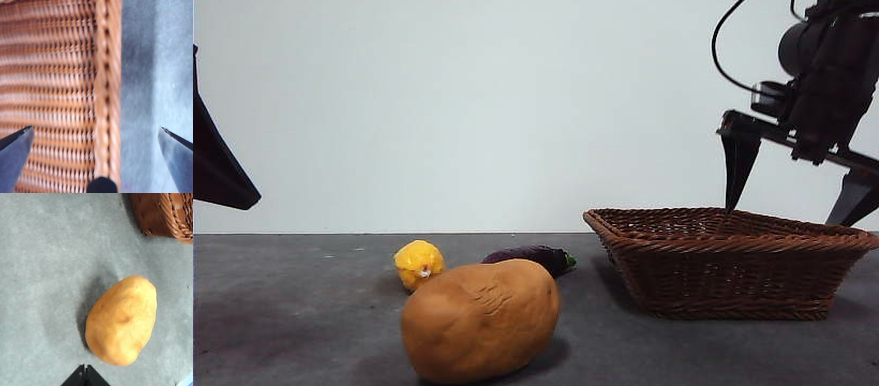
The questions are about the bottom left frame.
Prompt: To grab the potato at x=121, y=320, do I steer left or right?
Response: Right.

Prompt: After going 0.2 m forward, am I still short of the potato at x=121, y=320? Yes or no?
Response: No.

